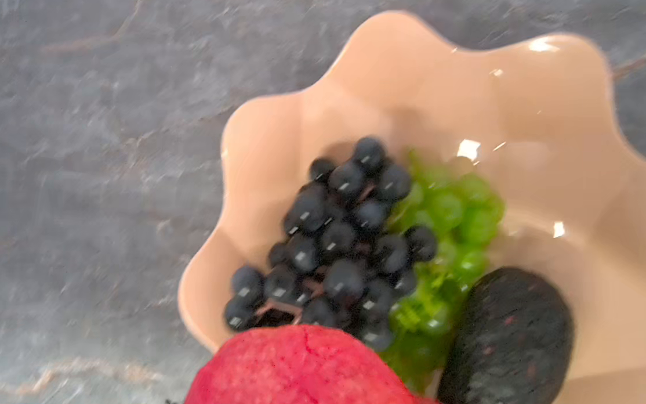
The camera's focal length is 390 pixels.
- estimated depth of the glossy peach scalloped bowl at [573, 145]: 0.218 m
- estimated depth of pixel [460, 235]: 0.224 m
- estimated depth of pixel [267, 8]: 0.306 m
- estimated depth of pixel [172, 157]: 0.295 m
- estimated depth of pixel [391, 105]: 0.246 m
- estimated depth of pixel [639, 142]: 0.256 m
